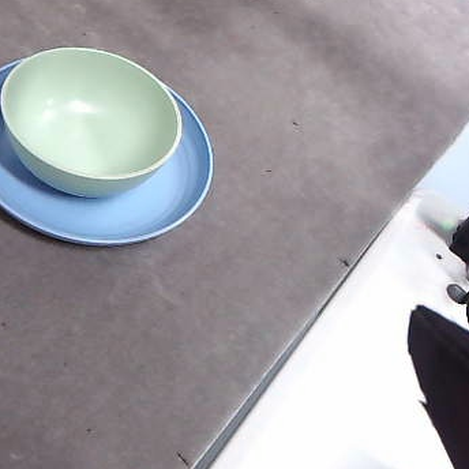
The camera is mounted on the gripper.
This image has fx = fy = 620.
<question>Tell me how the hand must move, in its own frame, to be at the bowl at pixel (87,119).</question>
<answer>Left by 8.2cm / down by 6.6cm / forward by 40.3cm.</answer>
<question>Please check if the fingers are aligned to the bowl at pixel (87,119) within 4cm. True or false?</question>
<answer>False.</answer>
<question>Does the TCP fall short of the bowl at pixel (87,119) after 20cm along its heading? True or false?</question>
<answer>True.</answer>
